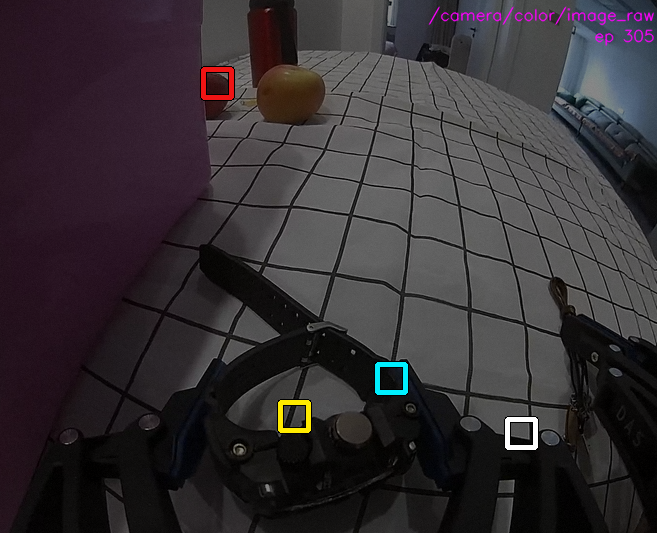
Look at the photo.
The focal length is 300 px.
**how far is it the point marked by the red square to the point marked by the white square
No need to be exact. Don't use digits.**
forty centimetres

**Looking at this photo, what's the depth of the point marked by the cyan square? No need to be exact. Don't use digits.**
ten centimetres

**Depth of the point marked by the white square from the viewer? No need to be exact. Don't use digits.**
ten centimetres

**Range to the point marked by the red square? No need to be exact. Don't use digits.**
twenty-seven centimetres

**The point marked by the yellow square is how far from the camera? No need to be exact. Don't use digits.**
eleven centimetres

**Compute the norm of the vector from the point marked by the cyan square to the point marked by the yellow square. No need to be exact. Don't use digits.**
four centimetres

